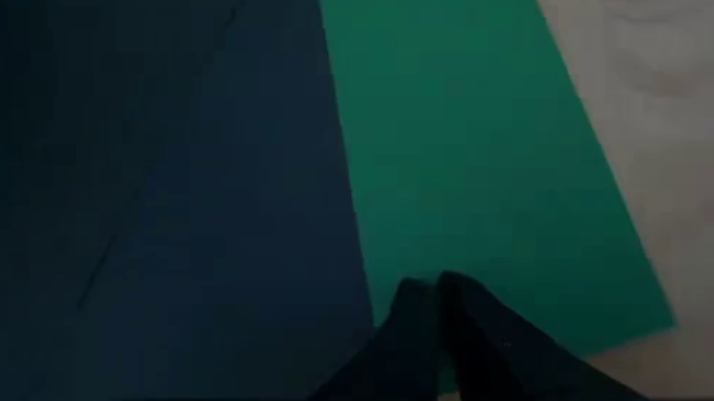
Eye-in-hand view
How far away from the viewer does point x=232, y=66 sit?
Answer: 12.1 cm
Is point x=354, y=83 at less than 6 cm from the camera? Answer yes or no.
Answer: No
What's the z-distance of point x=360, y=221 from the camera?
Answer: 11.3 cm
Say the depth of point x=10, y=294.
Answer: 12.2 cm
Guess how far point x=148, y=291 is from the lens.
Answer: 11.7 cm
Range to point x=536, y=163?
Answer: 10.6 cm
